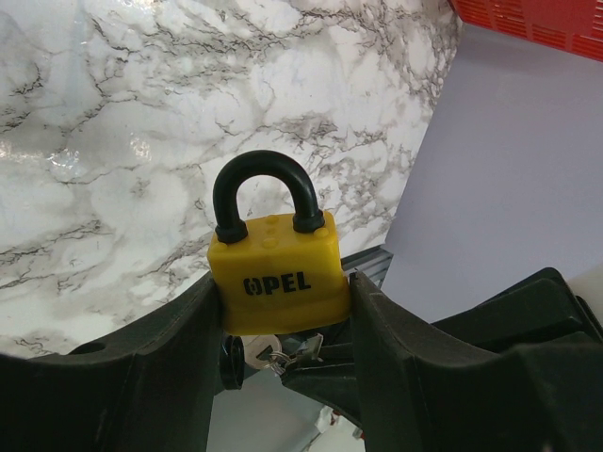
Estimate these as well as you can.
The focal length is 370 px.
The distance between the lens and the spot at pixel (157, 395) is 2.8 in.
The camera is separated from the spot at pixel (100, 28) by 8.4 in.
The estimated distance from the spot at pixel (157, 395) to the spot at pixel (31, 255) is 8.8 in.
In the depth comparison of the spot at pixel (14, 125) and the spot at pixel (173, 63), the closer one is the spot at pixel (14, 125).
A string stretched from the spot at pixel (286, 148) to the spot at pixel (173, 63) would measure 6.1 in.
